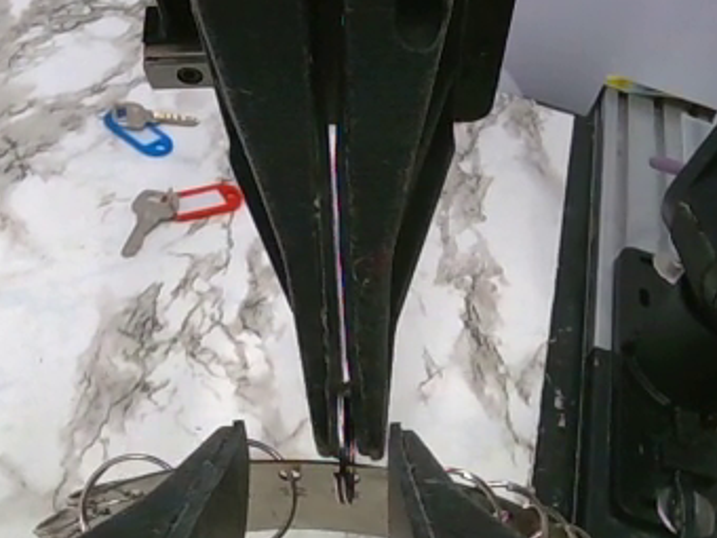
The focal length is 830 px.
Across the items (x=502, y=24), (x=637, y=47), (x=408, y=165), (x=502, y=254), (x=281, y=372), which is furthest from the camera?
(x=637, y=47)

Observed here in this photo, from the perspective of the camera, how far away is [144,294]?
41.8 centimetres

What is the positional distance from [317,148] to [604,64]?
0.591 meters

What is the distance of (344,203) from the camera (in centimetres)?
14.1

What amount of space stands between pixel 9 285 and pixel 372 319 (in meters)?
0.309

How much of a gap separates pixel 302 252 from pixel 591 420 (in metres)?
0.323

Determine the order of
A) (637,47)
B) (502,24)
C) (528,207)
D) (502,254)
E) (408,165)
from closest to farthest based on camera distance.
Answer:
(408,165) < (502,24) < (502,254) < (528,207) < (637,47)

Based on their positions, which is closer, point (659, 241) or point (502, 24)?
point (502, 24)

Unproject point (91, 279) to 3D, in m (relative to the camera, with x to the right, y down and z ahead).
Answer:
(-0.135, 0.006, 0.417)

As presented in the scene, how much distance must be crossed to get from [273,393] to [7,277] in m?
0.144

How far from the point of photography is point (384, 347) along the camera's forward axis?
149mm

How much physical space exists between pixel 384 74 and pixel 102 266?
12.76 inches

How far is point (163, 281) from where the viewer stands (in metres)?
0.427

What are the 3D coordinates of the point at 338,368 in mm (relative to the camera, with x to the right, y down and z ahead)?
(-4, 18, 150)

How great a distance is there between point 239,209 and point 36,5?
0.234 meters

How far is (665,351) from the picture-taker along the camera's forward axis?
42.4 cm

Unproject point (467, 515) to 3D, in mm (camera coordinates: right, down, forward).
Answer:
(13, 30, 100)

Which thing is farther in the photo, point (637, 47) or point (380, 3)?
point (637, 47)

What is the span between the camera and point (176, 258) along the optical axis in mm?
441

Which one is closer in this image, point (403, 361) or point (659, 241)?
point (403, 361)

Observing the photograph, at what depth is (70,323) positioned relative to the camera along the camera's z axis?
1.294 ft

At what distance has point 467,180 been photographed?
54.9 centimetres

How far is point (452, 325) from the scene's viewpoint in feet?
1.483
